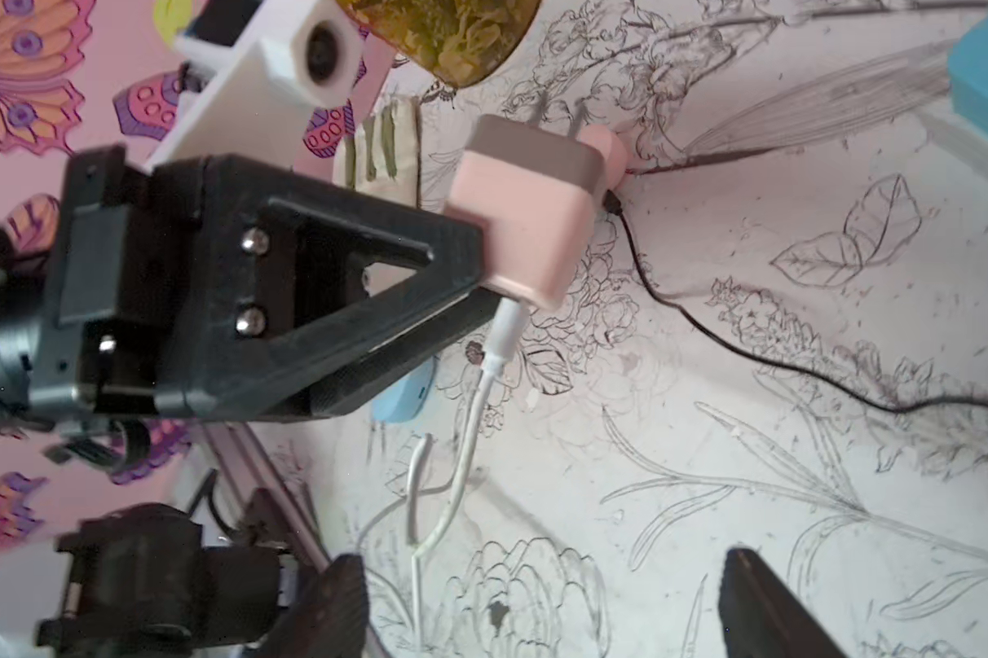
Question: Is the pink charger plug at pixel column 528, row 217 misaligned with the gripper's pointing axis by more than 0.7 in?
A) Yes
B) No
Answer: A)

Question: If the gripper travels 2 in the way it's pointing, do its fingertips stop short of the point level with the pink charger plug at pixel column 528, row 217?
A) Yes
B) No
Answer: A)

